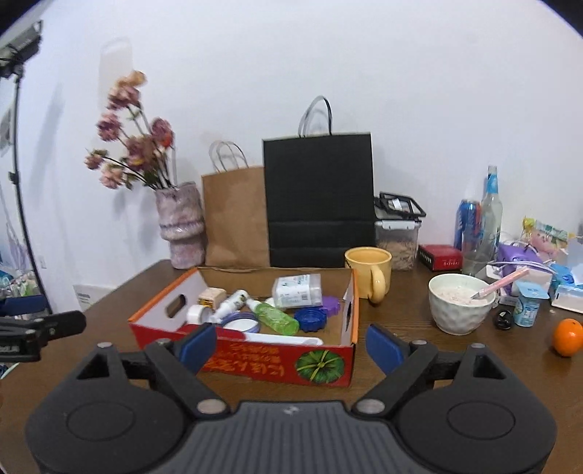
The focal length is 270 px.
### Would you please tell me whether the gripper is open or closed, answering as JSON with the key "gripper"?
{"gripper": "open"}

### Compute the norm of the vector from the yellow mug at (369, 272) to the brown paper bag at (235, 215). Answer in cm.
39.1 cm

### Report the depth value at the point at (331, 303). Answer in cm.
48.2 cm

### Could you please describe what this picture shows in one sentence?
A robot gripper's dark fingers reach in over a brown table that holds a red box of assorted small items, with a vase of flowers, bags, a mug, a bowl, bottles and other things around it against a pale wall.

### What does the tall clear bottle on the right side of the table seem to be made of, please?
Clear glass or plastic

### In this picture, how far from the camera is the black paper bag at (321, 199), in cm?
59.9 cm

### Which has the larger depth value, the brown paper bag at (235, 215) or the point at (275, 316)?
The brown paper bag

